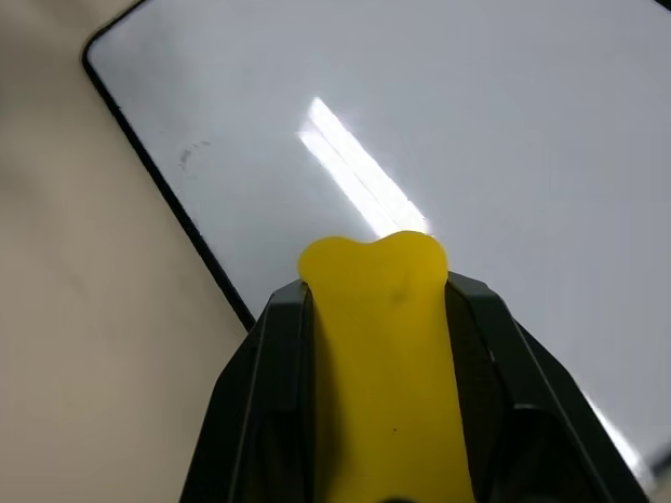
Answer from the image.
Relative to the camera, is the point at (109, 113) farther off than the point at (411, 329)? yep
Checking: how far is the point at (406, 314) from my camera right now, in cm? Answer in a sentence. The point at (406, 314) sits 9.0 centimeters from the camera.
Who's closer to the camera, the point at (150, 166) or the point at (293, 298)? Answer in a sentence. Looking at the point at (150, 166) and the point at (293, 298), the camera sits closer to the point at (293, 298).
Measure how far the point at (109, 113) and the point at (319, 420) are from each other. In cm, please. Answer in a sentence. A straight line from the point at (109, 113) to the point at (319, 420) would be 17.4 centimeters long.
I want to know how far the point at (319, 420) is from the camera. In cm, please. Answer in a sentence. Seen from the camera, the point at (319, 420) lies at a depth of 8.2 centimeters.
